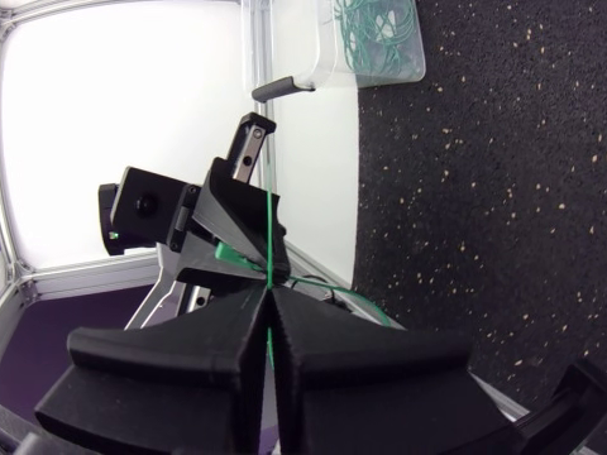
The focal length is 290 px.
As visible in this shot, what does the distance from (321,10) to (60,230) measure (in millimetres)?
756

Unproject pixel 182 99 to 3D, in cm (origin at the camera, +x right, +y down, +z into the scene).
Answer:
(-29.5, -32.0, 61.9)

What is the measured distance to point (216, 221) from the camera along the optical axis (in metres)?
0.139

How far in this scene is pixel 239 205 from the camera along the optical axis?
0.166 meters

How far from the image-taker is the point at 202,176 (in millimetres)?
706

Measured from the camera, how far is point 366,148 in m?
0.425

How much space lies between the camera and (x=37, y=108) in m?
0.424

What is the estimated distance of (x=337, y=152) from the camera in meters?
0.514

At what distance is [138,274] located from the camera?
0.657 m

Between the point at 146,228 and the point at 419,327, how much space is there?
1.243 feet

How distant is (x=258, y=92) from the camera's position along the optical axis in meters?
0.299

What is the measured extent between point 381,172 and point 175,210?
0.312 meters

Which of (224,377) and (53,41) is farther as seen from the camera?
(53,41)

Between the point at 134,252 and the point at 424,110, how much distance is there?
721mm

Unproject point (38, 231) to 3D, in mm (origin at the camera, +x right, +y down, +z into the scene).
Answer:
(-677, 23, 507)

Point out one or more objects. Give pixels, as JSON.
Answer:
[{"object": "tie", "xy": [267, 234]}]

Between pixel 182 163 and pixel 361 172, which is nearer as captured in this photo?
pixel 361 172

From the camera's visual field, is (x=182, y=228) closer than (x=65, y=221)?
Yes
